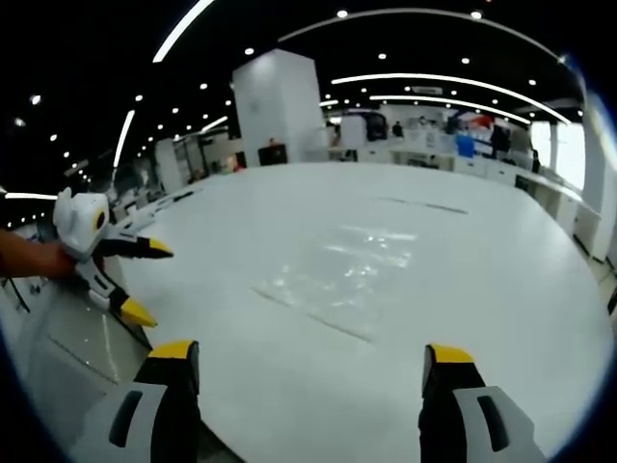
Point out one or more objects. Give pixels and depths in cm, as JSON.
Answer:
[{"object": "bag", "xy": [337, 276], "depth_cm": 25.9}, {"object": "white pillar", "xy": [279, 106], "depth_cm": 164.7}]

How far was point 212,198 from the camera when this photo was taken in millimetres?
670

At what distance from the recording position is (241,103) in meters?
1.781

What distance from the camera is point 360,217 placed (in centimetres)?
39.3

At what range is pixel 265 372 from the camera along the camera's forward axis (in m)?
0.156

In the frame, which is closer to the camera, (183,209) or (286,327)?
(286,327)

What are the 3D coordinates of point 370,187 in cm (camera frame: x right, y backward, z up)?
(17.2, -54.1, 15.6)

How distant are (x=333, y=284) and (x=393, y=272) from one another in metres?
0.082

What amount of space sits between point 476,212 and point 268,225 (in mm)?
486

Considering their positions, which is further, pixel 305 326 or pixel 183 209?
pixel 183 209

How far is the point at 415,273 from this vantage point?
24.1cm

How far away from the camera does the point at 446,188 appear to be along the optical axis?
1.651ft

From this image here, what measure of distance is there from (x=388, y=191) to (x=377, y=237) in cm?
24.6

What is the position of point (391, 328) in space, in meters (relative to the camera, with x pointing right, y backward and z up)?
(0.083, -0.181, -0.086)

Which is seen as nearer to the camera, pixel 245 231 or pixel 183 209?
pixel 245 231

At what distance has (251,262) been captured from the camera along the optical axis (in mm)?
306

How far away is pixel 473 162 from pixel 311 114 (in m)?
1.801

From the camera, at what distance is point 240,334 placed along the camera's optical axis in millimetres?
196
